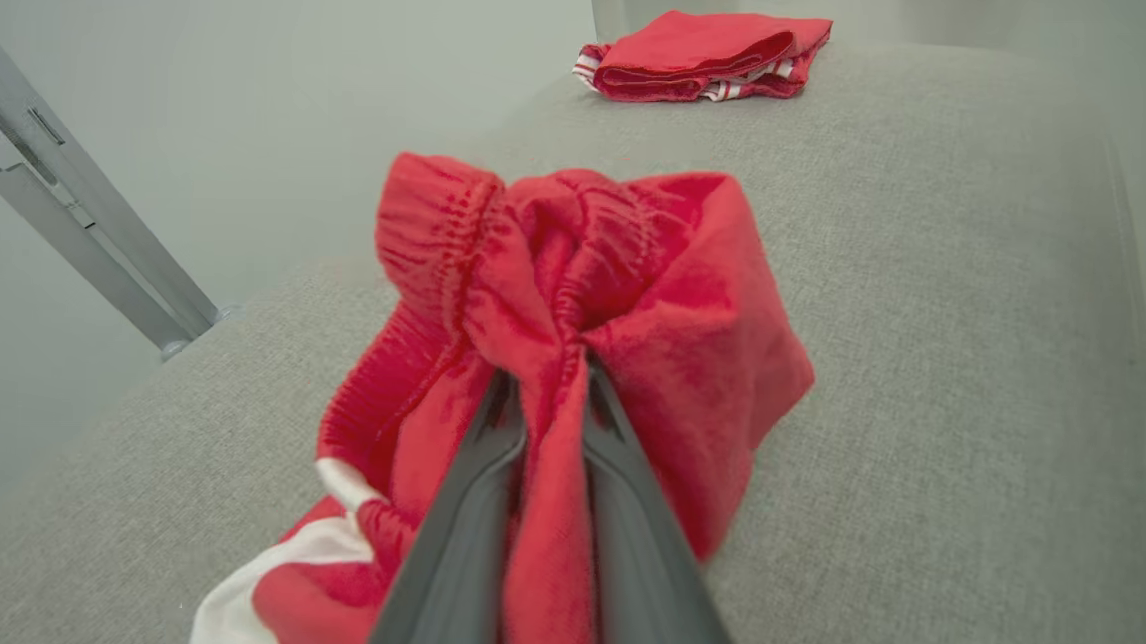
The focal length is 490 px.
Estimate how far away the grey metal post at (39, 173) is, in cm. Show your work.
Physical size: about 8.7 cm
Edge pixels: (6, 201), (78, 142)
Apparent size = sqrt((78 - 6)^2 + (201 - 142)^2) = 93 px
Distance = focal length * physical size / apparent size = 490 * 8.7 / 93 = 45.8 cm
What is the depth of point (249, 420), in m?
0.240
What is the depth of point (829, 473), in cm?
16.6
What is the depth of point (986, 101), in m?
0.325
